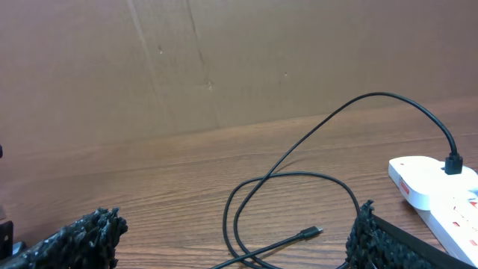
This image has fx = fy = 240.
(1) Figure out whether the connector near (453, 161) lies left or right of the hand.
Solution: Right
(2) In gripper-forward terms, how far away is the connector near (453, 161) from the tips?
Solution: 15.1cm
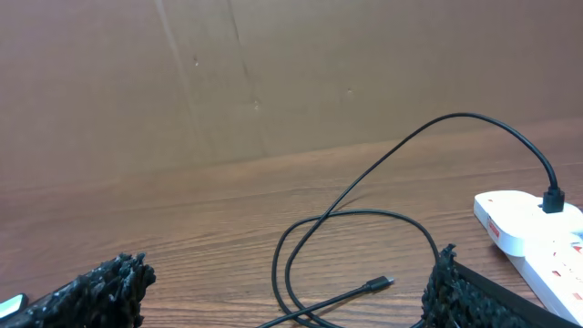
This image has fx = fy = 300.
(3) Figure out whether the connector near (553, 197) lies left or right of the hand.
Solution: Right
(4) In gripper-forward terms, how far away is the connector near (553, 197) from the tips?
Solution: 15.1cm
